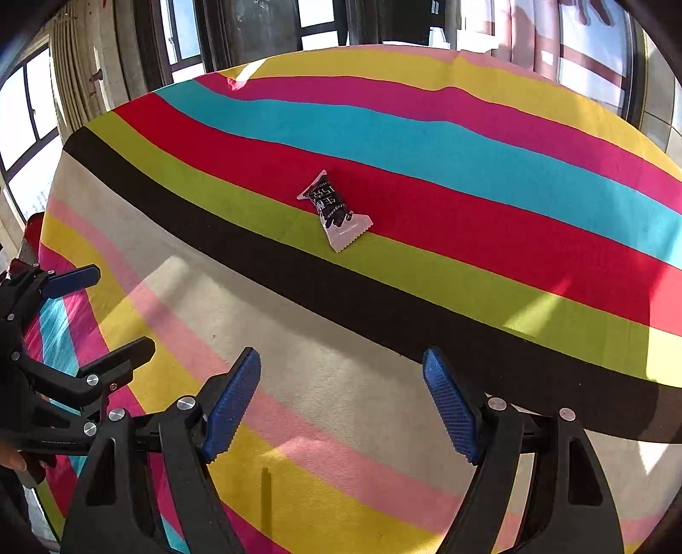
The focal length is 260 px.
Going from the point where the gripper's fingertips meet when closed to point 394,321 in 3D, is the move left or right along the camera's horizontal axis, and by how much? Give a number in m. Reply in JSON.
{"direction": "right", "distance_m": 0.032}

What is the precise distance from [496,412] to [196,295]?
208 millimetres

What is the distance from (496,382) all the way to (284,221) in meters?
0.215

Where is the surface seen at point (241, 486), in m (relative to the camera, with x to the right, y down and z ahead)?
(-0.052, 0.105, 0.098)

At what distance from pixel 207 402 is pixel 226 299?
12.2 centimetres

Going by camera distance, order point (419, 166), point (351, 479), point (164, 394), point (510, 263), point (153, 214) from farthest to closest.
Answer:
1. point (153, 214)
2. point (419, 166)
3. point (510, 263)
4. point (164, 394)
5. point (351, 479)

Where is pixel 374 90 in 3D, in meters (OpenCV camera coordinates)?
(0.034, -0.204, 0.222)

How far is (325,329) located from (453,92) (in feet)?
0.810

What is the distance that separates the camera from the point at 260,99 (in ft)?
0.927

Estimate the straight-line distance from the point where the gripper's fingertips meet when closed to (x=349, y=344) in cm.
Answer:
2.5

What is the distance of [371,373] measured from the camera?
0.461 ft

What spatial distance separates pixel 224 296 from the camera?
0.605 feet

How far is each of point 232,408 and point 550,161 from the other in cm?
28.3

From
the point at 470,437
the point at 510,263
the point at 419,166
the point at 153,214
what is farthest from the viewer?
the point at 153,214

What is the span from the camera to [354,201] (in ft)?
0.754

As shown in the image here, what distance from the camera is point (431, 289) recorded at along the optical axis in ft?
0.578

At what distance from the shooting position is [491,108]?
17.6cm

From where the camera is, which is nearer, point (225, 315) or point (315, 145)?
point (225, 315)

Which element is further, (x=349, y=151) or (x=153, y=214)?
(x=153, y=214)

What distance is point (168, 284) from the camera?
19.8 centimetres

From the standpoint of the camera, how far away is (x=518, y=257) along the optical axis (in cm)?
16.9

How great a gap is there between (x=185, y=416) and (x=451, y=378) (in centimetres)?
9.2

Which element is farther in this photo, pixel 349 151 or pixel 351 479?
pixel 349 151

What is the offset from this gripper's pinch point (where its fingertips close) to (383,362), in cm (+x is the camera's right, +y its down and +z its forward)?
(2.3, 0.9, 1.6)

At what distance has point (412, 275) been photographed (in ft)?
0.609

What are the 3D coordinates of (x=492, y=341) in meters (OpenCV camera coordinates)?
(0.096, 0.038, 0.145)

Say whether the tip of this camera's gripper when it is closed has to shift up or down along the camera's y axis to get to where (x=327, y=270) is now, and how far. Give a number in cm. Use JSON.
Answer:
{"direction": "up", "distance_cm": 4.6}
